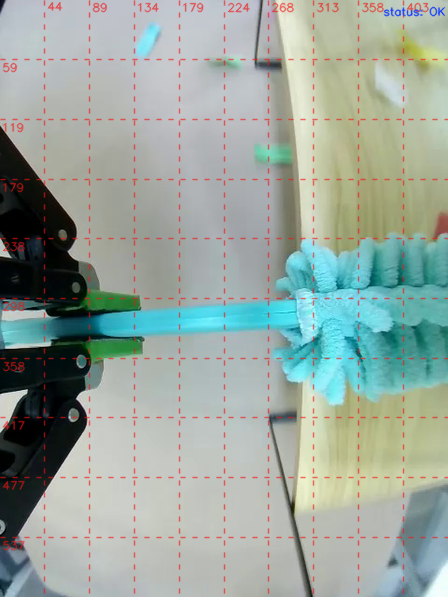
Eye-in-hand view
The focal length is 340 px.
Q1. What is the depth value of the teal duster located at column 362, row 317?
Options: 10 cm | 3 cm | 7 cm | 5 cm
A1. 10 cm

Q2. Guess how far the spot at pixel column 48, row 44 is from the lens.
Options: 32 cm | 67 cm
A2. 32 cm

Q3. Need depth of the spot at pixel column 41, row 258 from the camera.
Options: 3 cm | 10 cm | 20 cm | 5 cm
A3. 10 cm

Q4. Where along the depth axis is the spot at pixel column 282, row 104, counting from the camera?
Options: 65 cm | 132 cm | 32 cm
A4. 32 cm

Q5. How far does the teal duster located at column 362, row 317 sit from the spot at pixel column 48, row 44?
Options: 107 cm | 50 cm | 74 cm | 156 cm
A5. 50 cm

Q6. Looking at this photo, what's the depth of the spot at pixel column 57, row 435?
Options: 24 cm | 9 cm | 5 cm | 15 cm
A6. 9 cm

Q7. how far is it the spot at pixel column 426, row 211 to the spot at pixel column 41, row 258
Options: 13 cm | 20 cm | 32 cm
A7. 20 cm

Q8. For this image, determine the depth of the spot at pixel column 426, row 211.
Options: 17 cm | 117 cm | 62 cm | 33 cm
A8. 17 cm

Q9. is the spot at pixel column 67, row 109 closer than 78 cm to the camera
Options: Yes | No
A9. Yes

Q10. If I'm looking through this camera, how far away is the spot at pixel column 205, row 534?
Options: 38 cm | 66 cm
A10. 38 cm

